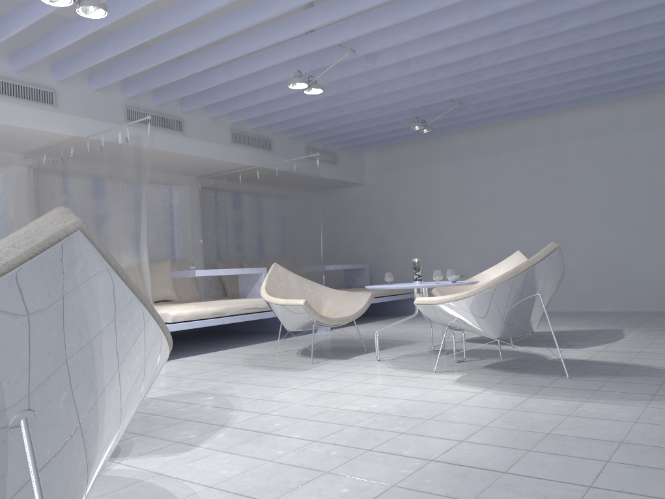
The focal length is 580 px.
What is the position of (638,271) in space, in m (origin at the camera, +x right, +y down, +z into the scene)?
(3.61, 0.27, 6.82)

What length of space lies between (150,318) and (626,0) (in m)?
4.57

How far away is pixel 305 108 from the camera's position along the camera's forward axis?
257 inches

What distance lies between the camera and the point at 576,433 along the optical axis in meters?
2.16

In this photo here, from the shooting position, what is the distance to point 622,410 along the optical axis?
96.8 inches

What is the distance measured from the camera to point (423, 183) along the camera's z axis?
8.50 meters

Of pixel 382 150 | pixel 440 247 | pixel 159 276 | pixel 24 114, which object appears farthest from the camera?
pixel 382 150

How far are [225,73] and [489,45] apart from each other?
7.69 feet

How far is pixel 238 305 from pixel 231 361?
904 millimetres

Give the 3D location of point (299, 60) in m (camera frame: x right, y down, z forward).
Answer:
(-0.29, -1.71, 5.22)

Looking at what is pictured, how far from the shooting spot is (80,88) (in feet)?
17.3

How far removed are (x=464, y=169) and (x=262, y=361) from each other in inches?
190

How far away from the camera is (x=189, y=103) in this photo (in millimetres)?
6114

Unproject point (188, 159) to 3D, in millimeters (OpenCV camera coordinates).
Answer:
(-1620, -1008, 6499)

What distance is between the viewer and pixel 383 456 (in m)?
2.01

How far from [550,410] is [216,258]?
5.46 meters

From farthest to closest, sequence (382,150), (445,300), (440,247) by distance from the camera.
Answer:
(382,150) → (440,247) → (445,300)

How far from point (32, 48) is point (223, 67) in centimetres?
156

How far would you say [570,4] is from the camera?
4.18m

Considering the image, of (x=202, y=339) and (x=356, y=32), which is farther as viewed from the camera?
(x=202, y=339)

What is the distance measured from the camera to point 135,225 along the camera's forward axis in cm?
471

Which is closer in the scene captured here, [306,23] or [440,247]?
[306,23]
